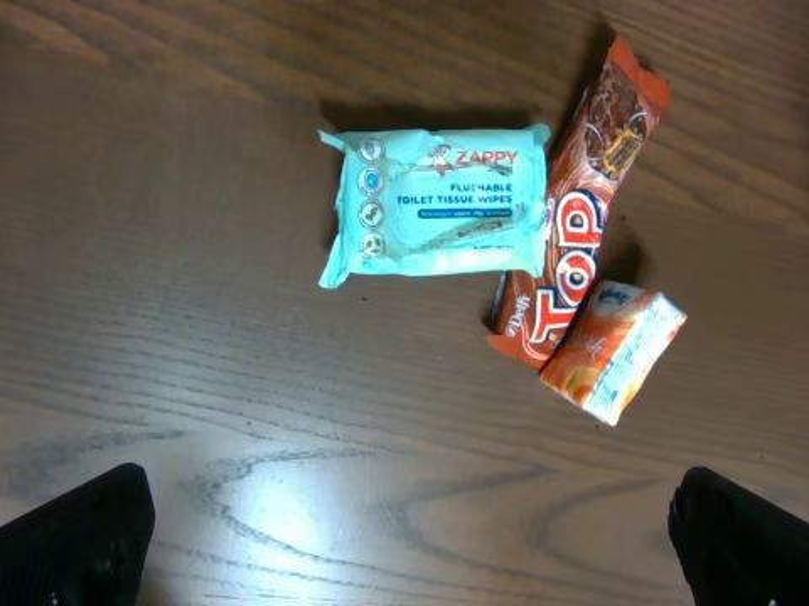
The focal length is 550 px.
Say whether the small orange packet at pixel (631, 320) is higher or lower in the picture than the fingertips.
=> higher
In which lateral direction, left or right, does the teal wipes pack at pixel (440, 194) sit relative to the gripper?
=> right
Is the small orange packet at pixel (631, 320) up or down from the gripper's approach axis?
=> down
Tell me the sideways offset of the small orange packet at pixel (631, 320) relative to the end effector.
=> 116 mm right
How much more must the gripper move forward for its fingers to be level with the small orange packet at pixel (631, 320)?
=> 182 mm
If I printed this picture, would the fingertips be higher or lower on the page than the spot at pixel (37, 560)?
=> higher
